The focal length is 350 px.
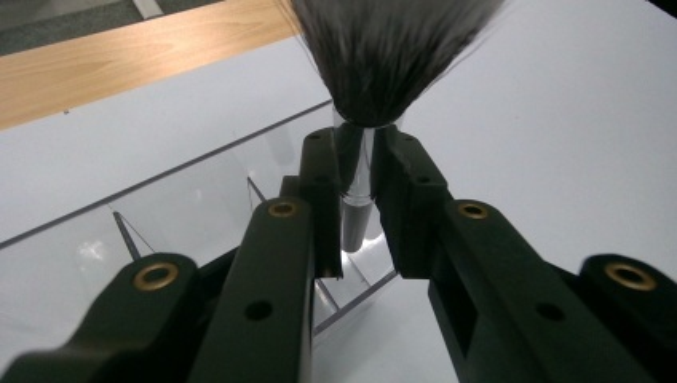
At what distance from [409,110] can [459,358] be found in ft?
0.729

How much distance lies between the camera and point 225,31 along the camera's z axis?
1.043ft

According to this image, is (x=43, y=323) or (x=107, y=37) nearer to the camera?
(x=43, y=323)

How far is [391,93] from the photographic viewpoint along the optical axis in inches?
3.11

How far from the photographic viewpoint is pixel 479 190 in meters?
0.241

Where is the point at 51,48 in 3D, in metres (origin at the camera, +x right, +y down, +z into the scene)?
(-0.231, -0.115, 0.277)

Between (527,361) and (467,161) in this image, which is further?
(467,161)

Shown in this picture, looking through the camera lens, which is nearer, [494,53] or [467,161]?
[467,161]

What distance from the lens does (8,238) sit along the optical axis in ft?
0.594

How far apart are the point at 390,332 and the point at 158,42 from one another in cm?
29.8

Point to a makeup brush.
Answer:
[376, 64]

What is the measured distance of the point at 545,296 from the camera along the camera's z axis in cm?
5.7

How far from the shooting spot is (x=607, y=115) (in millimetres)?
301

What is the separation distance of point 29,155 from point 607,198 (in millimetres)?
387

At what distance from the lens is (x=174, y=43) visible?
30.0cm

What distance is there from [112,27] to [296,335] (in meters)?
1.392

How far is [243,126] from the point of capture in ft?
0.787

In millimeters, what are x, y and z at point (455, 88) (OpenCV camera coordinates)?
(99, -87, 291)
